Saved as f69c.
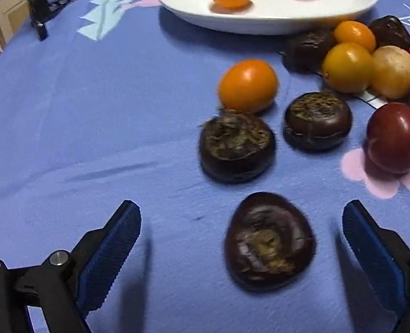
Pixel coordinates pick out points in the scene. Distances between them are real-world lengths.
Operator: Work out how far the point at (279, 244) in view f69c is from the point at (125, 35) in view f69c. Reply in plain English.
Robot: Around 27.2 centimetres.
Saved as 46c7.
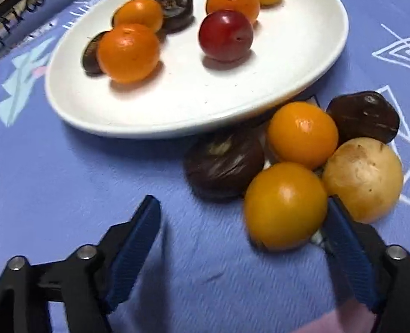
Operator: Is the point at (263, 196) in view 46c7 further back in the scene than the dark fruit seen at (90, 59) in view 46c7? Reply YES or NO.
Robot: NO.
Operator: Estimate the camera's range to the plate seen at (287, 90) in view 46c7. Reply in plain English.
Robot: Around 12.1 centimetres.
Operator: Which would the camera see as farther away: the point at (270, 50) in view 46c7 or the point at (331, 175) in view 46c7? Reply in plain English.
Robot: I'd go with the point at (270, 50) in view 46c7.
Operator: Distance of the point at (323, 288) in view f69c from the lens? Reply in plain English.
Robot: Estimated at 10.9 centimetres.
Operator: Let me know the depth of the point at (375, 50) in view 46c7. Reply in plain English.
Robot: I'd say 17.0 centimetres.
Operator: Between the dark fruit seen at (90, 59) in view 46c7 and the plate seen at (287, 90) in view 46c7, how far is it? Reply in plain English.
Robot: 16.6 centimetres or so.
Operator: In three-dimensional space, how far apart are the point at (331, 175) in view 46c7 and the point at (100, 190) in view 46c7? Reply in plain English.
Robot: Estimated: 13.3 centimetres.
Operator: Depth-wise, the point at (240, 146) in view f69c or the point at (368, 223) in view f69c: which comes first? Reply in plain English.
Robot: The point at (368, 223) in view f69c.
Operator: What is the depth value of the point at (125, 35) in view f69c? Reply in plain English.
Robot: About 26.7 centimetres from the camera.
